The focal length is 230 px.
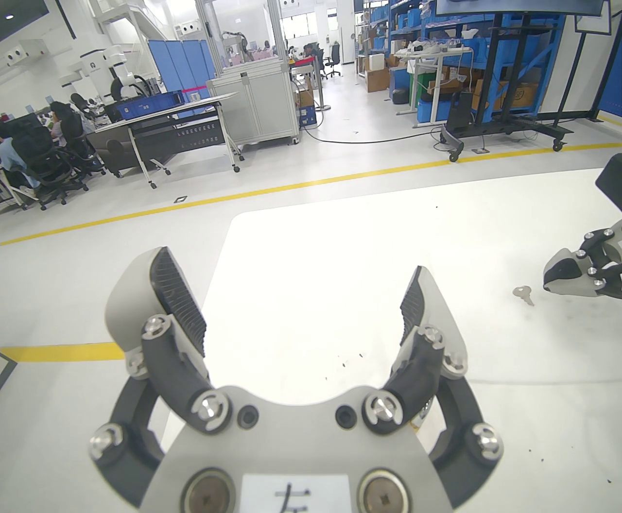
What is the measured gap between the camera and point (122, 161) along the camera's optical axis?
3.113 metres

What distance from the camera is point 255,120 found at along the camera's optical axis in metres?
2.921

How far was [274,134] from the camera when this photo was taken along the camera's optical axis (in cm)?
305.6

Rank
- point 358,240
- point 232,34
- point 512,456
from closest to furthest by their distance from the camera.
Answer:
1. point 512,456
2. point 358,240
3. point 232,34

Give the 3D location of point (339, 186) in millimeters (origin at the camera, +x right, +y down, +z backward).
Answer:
(329, -627, -2053)

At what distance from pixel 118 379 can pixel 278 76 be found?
3188 millimetres

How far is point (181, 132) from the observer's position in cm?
256.1

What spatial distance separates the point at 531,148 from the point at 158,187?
13.094 feet

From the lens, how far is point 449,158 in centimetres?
203.9

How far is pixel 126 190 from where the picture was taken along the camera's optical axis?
116.37 inches

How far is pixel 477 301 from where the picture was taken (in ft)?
0.968

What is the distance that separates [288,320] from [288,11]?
25.082 feet

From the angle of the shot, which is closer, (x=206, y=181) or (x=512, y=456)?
(x=512, y=456)

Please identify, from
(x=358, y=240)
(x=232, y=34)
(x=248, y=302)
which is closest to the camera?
(x=248, y=302)

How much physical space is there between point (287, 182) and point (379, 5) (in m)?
5.861

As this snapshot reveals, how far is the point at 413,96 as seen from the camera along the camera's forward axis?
10.737 ft

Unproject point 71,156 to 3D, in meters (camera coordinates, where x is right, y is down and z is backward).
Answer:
(-3.637, -1.580, -3.388)

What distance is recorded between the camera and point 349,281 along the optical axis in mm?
352

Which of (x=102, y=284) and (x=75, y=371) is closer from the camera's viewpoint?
(x=75, y=371)

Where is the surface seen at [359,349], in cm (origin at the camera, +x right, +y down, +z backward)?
(6.9, 11.1, -27.8)

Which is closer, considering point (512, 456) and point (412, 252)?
point (512, 456)

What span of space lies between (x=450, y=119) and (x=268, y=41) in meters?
2.210

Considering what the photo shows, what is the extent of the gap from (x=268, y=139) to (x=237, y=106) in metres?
0.530
